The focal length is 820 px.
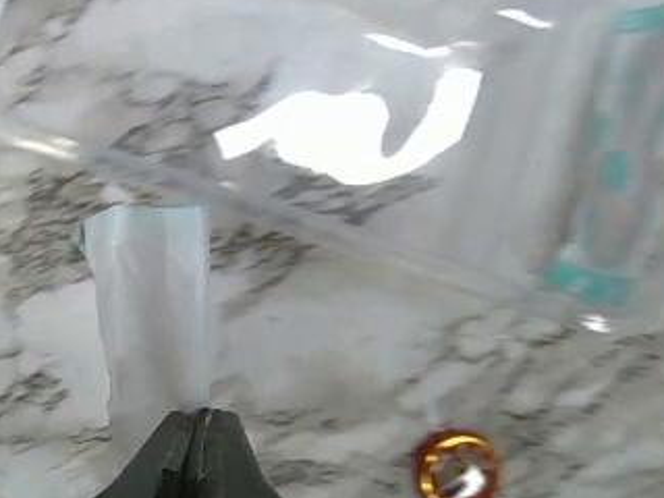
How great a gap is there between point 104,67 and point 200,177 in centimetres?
3.9

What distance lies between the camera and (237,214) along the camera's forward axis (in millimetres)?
231

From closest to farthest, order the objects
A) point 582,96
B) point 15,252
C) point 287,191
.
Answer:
point 15,252
point 287,191
point 582,96

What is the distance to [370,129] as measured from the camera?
241mm

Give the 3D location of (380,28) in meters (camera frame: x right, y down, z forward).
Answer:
(0.013, -0.062, 0.241)

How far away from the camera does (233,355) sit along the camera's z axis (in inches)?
9.12

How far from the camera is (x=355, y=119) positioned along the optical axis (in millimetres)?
240

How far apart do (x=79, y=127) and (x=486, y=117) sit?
0.118 metres

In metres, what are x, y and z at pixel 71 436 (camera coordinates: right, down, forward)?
(-0.073, 0.053, 0.219)

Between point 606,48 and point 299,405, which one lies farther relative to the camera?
point 606,48

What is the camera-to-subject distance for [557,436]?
0.853 feet

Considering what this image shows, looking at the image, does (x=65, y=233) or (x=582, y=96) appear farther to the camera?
(x=582, y=96)

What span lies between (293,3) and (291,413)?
11.7 centimetres

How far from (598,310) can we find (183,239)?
0.472 feet

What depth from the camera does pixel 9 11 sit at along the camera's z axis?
0.701ft

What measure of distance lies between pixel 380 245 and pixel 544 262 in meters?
0.052

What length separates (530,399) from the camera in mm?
257

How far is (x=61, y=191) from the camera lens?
0.715ft

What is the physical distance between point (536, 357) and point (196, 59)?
5.33 inches

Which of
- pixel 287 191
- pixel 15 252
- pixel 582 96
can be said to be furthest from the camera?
pixel 582 96

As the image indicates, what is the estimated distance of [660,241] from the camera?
0.878 ft

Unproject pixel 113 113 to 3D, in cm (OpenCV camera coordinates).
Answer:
(-6.0, -3.7, 22.2)

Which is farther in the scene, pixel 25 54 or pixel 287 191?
pixel 287 191
